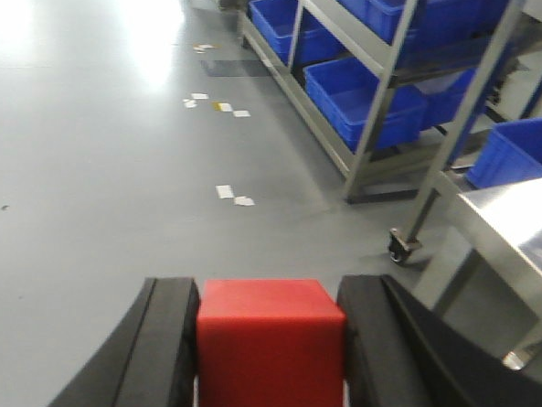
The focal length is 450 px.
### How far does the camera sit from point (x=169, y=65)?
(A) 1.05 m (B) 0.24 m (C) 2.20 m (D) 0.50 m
(C)

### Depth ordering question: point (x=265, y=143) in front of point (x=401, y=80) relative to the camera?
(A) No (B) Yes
(A)

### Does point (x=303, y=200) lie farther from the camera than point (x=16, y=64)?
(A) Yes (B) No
(B)

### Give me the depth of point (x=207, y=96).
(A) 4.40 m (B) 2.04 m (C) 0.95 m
(B)

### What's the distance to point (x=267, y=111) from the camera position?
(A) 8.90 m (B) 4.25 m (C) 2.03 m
(C)

